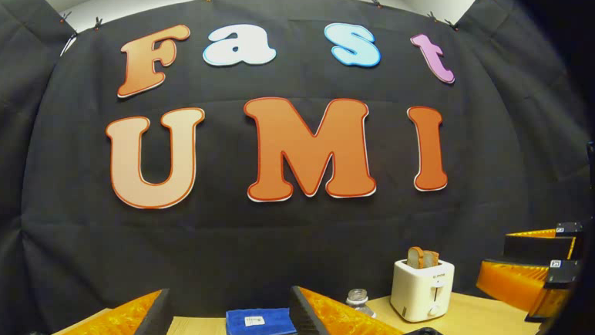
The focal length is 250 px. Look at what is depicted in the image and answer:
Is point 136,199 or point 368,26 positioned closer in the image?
point 136,199

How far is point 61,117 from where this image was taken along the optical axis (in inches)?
20.16

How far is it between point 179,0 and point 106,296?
131.9 centimetres

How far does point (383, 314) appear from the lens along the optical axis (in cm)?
54.3

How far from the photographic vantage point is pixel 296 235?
0.64 m

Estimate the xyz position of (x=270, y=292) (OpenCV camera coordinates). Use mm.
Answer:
(-57, 393, 608)

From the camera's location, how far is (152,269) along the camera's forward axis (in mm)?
538

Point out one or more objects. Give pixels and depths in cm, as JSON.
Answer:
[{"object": "toaster", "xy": [422, 289], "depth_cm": 46.1}, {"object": "blue cloth", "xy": [261, 323], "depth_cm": 51.8}]

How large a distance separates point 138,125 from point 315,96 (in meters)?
0.54

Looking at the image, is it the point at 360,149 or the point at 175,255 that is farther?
the point at 360,149

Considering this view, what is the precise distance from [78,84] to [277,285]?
1004mm

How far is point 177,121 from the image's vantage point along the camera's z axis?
62.9 cm

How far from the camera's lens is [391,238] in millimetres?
633

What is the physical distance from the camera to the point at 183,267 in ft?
1.85

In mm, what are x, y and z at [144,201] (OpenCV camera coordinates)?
(-409, 101, 565)

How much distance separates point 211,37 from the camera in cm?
71.1

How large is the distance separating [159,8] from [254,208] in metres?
0.96

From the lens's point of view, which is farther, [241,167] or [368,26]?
[368,26]
